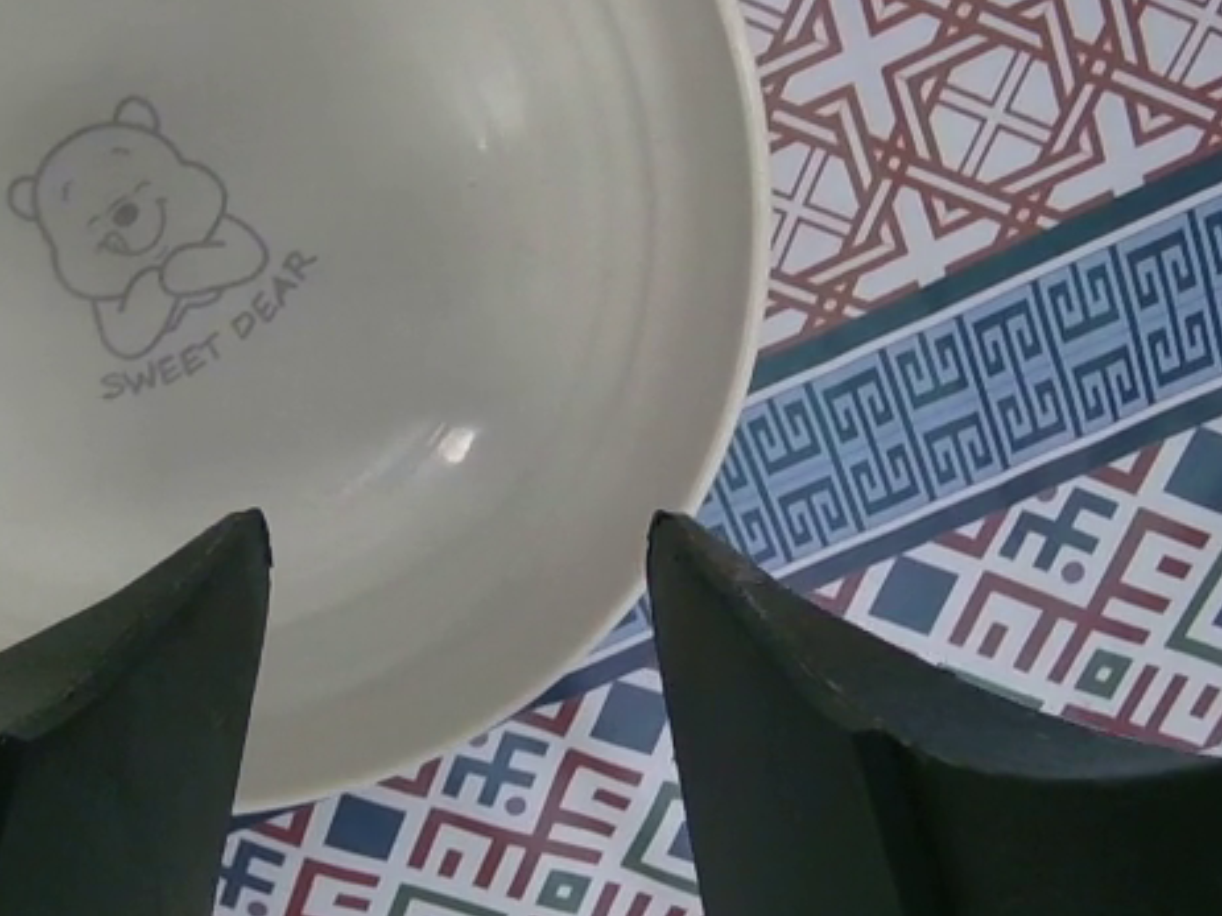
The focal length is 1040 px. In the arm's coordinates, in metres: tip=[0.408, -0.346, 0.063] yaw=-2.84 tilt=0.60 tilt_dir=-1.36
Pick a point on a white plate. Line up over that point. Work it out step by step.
White plate: pixel (135, 149)
Spot straight below the gripper: (444, 439)
Gap right in the picture ≈ -0.051 m
Gap up in the picture ≈ 0.051 m
Picture right, in the arm's axes = (cos(yaw), sin(yaw)) = (cos(-2.84), sin(-2.84)) = (-0.955, -0.297)
Picture up, in the arm's axes = (-sin(yaw), cos(yaw)) = (0.297, -0.955)
Move = gap right * picture right + gap up * picture up = -0.051 * (-0.955, -0.297) + 0.051 * (0.297, -0.955) = (0.064, -0.034) m
Target = tip + move = (0.408, -0.346) + (0.064, -0.034) = (0.472, -0.380) m
Length of the move = sqrt(0.064^2 + (-0.034)^2) = 0.072 m
Already lined up (within 0.02 m)? 0.072 >= 0.02, so no
